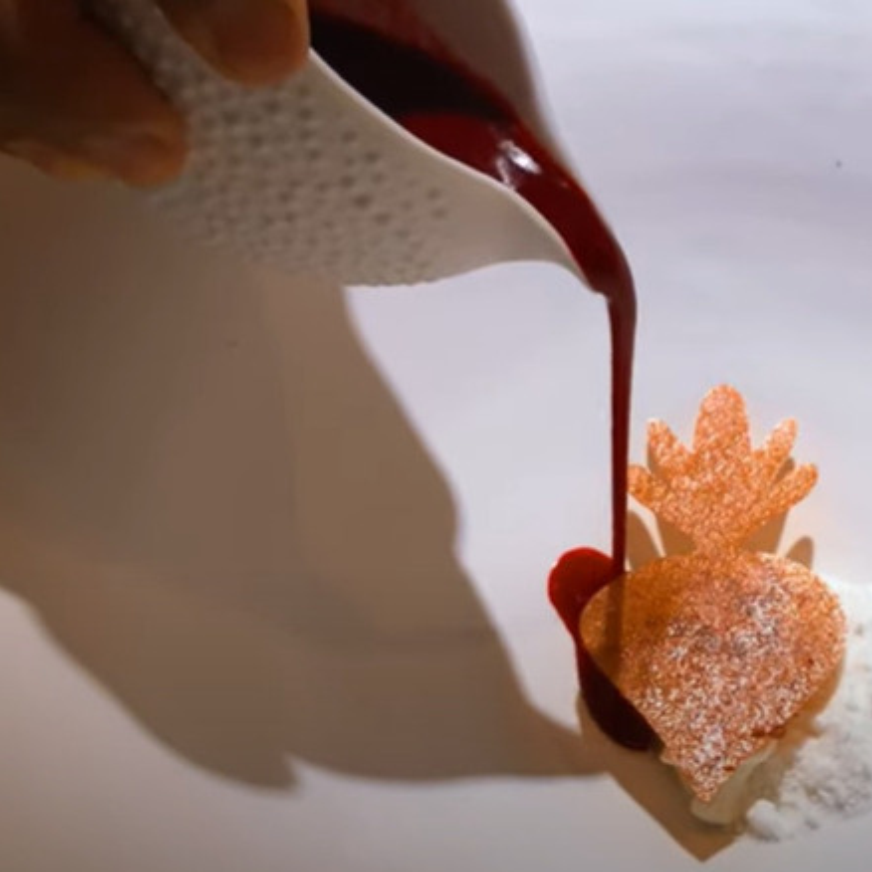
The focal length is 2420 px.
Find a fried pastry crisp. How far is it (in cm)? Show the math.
Location: (717, 602)
Opposite edges: (709, 797), (725, 387)
Apparent span = √((725 - 709)² + (797 - 387)²) = 410 px
Actual span ≈ 6.8 cm
Distance = focal length × actual span / apparent span = 2420 × 6.8 / 410 = 40.1 cm
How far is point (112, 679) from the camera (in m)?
0.385
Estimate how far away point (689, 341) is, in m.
0.442
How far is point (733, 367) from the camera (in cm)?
44.1
